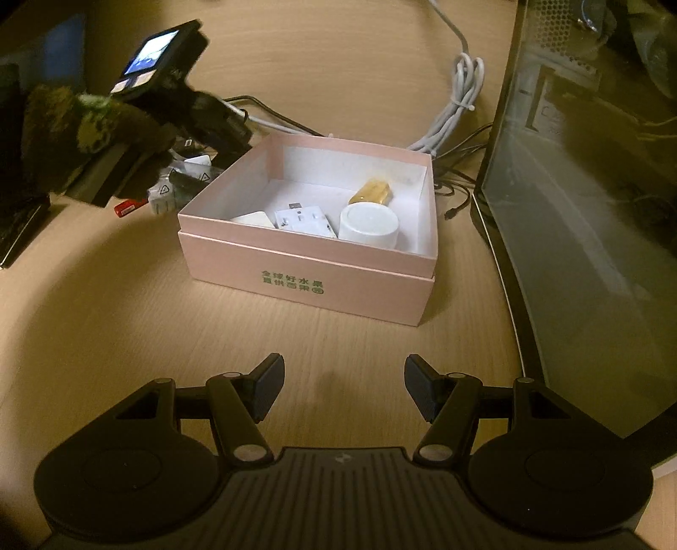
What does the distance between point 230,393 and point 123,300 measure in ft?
0.767

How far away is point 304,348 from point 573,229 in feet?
0.674

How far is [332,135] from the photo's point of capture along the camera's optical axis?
414 millimetres

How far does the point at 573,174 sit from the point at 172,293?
33.1 cm

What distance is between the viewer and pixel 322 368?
215mm

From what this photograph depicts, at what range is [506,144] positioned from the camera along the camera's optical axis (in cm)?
28.1

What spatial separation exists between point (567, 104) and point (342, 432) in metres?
0.333

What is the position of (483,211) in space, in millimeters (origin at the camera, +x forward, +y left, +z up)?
(329, -156, 82)

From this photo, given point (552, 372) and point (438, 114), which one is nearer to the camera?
point (552, 372)

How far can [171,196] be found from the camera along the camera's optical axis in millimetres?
323

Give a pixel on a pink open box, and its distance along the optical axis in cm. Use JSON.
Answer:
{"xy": [305, 271], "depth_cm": 22.4}

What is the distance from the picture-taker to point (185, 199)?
0.323 meters

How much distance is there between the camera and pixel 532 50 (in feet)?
0.729

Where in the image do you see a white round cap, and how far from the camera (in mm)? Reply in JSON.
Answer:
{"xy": [369, 224], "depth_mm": 268}

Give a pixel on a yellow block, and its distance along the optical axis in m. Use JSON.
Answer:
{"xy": [372, 193], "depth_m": 0.341}

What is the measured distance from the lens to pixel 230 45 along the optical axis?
33.2 centimetres

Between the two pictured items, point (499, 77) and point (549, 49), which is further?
point (499, 77)

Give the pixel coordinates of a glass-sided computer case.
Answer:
[593,212]

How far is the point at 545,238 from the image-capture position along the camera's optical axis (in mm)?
201

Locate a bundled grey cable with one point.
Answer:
(461,102)

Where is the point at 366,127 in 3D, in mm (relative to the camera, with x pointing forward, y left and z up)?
(404, -29, 217)
